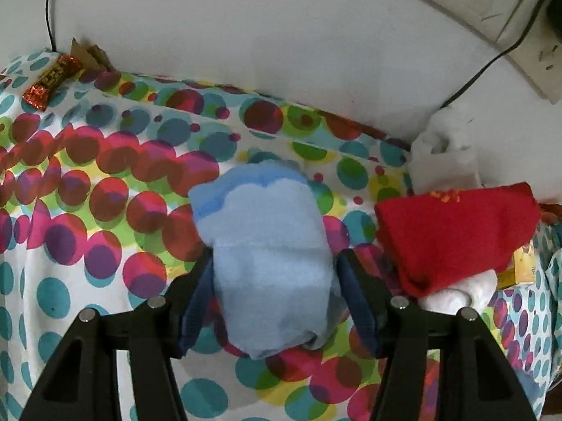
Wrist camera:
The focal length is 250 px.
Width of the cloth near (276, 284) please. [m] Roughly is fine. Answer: 0.05 metres.
